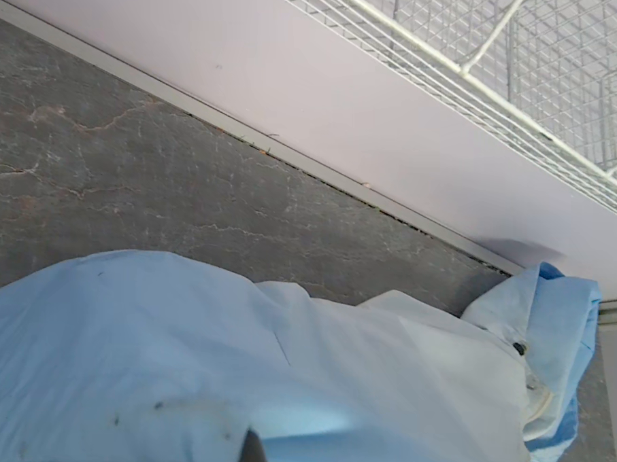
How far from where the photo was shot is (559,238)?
0.75 meters

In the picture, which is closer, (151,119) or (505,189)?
(151,119)

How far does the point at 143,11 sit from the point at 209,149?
0.15m

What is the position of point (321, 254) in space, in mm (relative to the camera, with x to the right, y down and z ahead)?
(10, 25, 558)

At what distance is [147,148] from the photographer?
451 mm

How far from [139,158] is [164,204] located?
51 millimetres

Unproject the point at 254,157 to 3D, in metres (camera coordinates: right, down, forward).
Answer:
(-0.066, -0.080, 0.533)

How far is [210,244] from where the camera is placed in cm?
47.0

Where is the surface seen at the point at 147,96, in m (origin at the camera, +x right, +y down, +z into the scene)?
(-0.174, -0.136, 0.464)

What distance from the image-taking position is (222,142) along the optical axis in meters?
0.51

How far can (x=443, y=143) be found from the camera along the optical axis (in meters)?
0.58

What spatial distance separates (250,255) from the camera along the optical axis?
1.633 ft

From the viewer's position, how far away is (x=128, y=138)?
0.44 m

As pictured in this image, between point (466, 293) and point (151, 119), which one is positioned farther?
point (466, 293)

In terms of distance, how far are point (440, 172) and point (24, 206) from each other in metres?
0.49

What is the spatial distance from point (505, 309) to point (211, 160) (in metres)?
0.43

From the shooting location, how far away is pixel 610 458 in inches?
31.58

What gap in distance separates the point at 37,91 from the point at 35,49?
0.04m

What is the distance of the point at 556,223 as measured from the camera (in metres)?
0.72

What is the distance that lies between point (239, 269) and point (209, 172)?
0.342 feet
